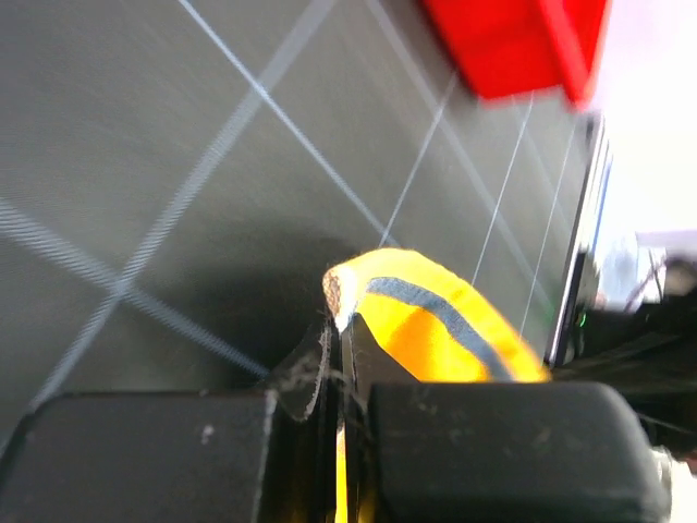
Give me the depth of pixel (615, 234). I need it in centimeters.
65.7 cm
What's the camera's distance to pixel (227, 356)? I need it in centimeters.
18.2 cm
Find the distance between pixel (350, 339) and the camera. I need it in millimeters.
111 mm
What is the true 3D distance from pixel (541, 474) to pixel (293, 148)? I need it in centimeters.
19.5 cm
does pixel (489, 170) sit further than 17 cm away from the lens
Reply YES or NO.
YES
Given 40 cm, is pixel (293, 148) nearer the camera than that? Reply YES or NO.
YES
